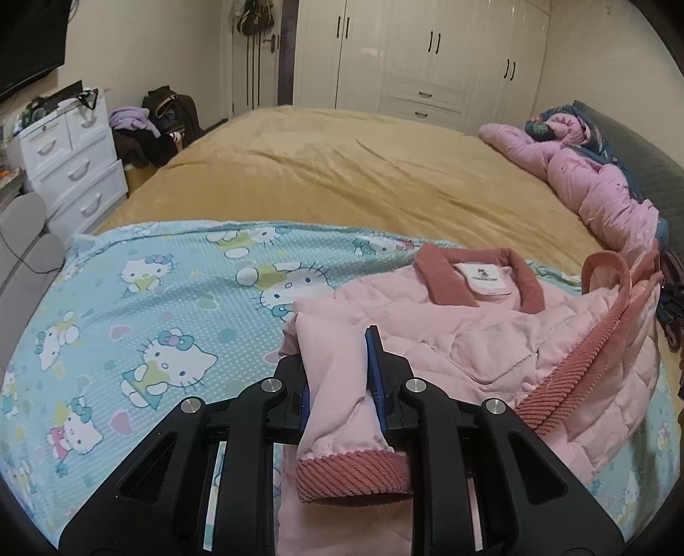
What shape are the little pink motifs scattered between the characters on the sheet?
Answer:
Hearts
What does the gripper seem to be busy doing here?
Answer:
Folding a jacket
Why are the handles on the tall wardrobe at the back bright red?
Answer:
They aren't red; they're dark.
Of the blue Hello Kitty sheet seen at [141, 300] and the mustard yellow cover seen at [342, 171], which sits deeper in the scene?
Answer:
The mustard yellow cover
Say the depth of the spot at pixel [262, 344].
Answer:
Approximately 284 mm
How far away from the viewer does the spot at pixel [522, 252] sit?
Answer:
Approximately 475 mm
